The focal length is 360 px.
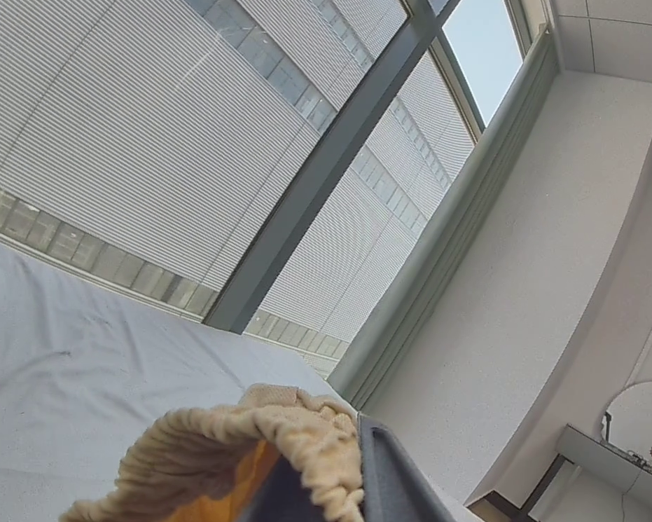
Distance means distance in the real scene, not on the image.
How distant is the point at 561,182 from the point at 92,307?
2377 millimetres

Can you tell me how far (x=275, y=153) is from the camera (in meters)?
1.364

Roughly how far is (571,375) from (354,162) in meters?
2.059

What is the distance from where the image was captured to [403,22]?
147.9 cm

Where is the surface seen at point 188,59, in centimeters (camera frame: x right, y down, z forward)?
(-44.4, -63.7, 101.5)

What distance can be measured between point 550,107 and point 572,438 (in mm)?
2134

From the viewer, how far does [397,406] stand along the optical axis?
196.9cm

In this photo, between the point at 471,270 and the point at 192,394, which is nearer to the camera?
the point at 192,394

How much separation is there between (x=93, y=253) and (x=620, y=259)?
298.2 cm

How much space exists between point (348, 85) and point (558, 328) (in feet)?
5.230

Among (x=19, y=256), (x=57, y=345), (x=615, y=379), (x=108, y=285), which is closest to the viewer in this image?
(x=57, y=345)

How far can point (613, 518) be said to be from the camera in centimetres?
160.1

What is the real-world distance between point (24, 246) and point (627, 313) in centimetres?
320.2

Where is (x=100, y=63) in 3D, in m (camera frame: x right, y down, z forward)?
(-0.661, -0.560, 0.859)

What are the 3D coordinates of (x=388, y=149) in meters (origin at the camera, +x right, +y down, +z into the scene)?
(0.291, -0.519, 1.626)

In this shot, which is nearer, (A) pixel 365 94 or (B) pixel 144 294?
(B) pixel 144 294

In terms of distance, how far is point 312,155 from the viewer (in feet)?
4.764

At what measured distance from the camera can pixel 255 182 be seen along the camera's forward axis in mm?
1363

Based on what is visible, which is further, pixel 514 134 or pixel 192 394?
pixel 514 134

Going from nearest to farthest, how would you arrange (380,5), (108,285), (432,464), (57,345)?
(57,345), (108,285), (380,5), (432,464)

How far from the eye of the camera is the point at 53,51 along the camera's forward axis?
757 mm

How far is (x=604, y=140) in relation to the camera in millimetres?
1838

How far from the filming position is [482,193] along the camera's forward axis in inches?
77.92
